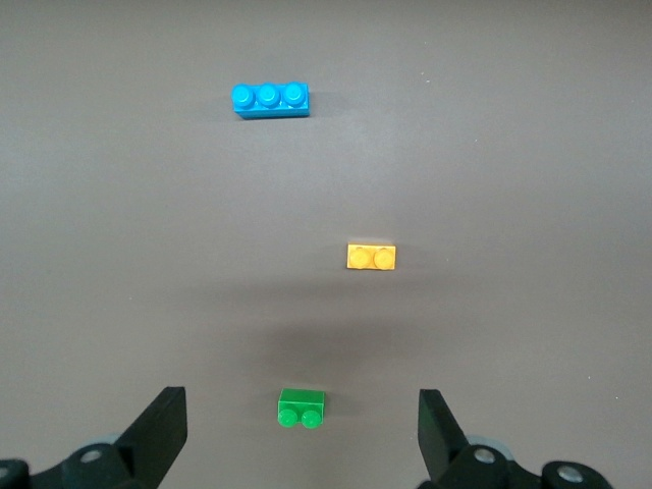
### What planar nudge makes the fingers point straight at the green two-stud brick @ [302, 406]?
Left by 28 mm / down by 190 mm

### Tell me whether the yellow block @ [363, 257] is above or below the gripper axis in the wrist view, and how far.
Up by 21 mm

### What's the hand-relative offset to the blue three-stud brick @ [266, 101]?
Left by 68 mm / up by 215 mm / forward by 340 mm

